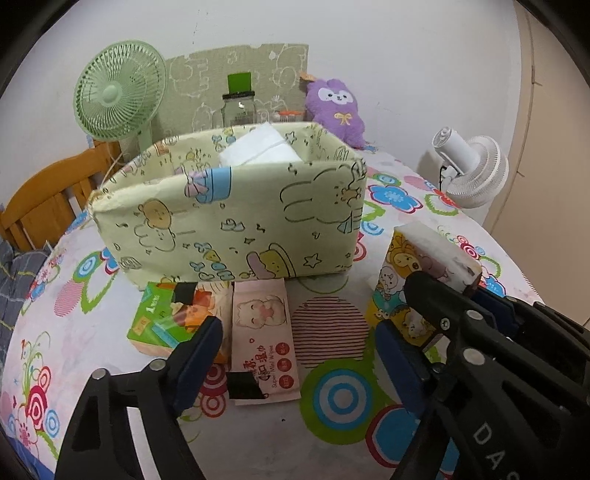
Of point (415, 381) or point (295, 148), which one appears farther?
point (295, 148)

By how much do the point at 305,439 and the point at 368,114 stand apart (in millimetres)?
748

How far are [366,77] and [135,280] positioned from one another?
722 millimetres

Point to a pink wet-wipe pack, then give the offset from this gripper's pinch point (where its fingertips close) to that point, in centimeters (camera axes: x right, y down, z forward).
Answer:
(264, 332), offset (-2.1, 1.3, 0.9)

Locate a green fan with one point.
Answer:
(114, 92)

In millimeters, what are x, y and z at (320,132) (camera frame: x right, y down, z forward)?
(24, -130, 208)

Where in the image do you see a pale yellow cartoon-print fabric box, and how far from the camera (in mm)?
[229,222], 135 mm

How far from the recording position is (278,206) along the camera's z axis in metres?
0.131

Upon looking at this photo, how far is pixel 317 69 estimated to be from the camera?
458 millimetres

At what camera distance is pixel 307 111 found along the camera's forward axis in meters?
0.485

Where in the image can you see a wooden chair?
(48, 199)

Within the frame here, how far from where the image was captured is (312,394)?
11.9 centimetres

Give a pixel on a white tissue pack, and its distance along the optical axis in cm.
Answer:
[258, 151], 19.4 cm

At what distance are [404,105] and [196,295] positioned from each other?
2.576 ft

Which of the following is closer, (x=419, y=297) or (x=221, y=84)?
(x=419, y=297)

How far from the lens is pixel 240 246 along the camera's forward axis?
149 mm

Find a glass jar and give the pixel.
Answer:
(240, 111)

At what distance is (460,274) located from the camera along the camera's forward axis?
0.082 metres

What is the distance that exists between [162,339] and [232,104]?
0.457 meters

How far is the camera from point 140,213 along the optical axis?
0.381 feet

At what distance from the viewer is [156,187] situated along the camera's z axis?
10.8 centimetres

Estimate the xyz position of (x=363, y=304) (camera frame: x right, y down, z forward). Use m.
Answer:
(0.051, 0.036, 0.167)

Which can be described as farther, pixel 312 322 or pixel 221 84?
pixel 221 84
